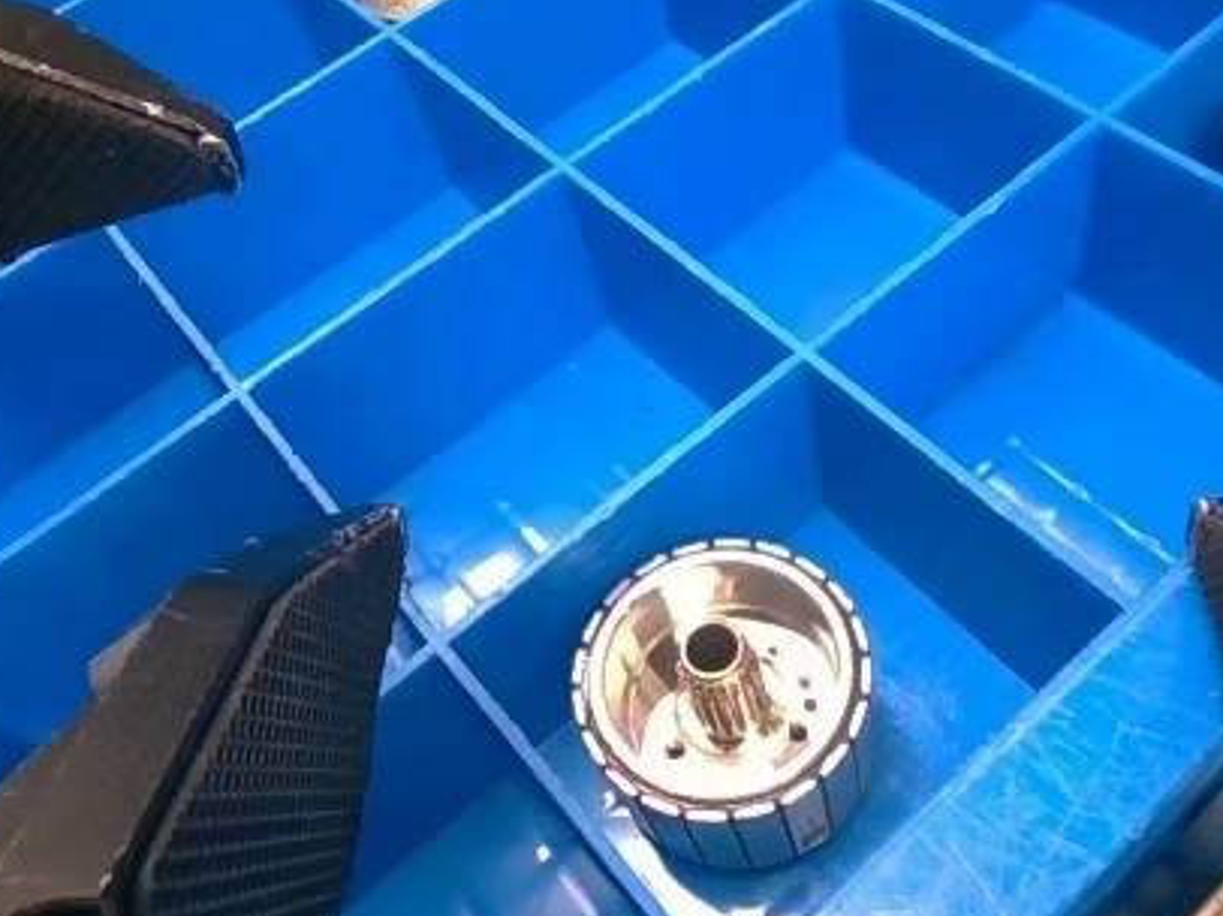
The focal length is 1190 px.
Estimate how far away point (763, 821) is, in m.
0.135
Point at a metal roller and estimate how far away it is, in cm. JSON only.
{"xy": [721, 676], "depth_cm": 13.6}
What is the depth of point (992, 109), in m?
0.179
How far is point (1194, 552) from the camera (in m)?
0.106
